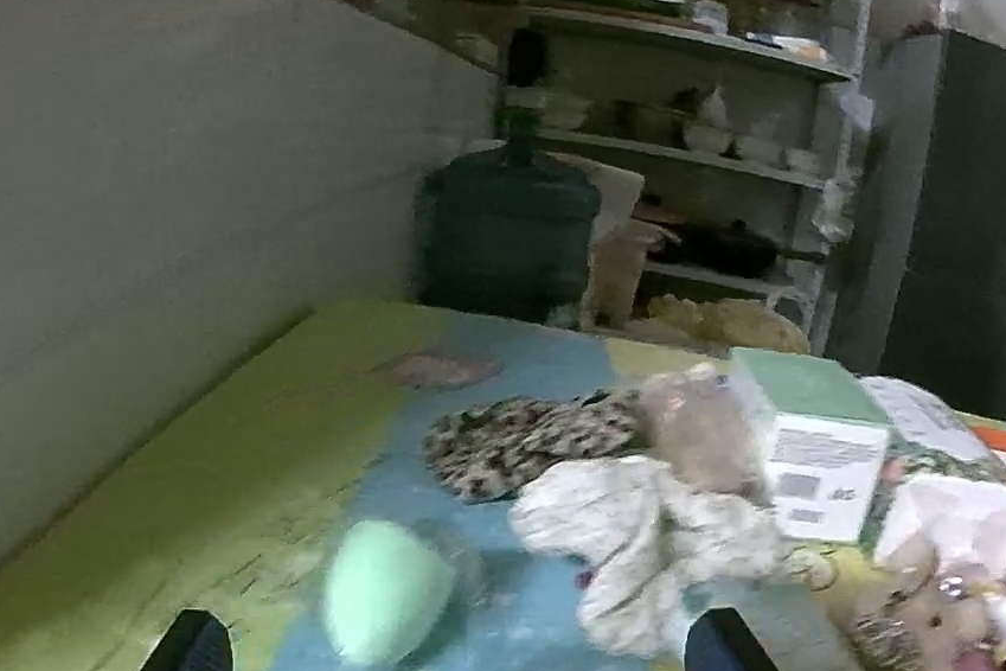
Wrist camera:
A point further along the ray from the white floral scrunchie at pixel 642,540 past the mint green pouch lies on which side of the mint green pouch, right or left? Left
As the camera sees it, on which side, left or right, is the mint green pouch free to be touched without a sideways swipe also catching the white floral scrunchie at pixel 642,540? Left
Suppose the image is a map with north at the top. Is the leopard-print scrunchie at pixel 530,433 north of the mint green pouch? Yes
